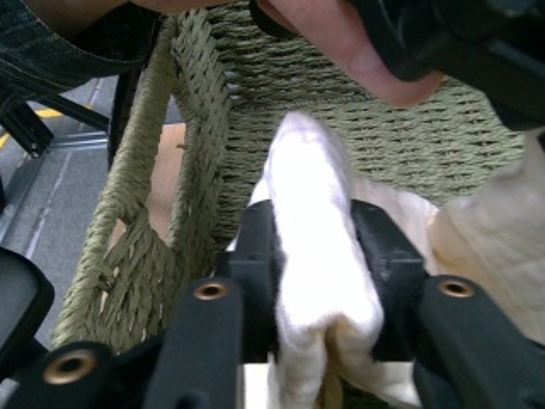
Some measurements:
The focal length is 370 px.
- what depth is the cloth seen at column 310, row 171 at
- 10.2 cm
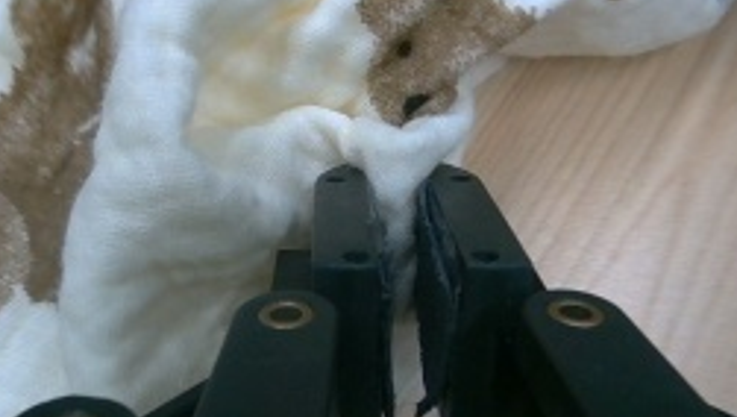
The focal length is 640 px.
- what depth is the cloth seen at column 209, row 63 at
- 9.3 cm
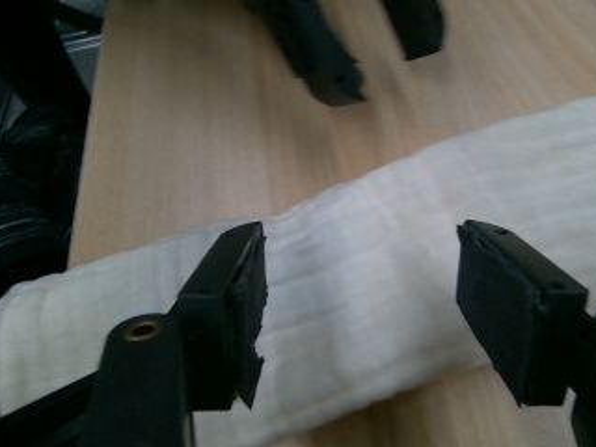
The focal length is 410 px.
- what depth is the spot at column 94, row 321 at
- 14.3 cm
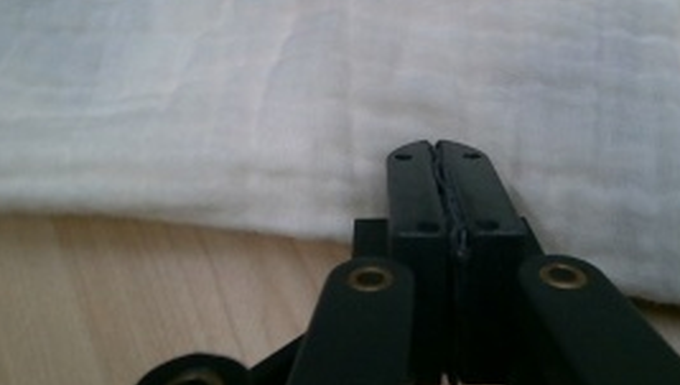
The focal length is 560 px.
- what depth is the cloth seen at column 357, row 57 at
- 10.7 cm
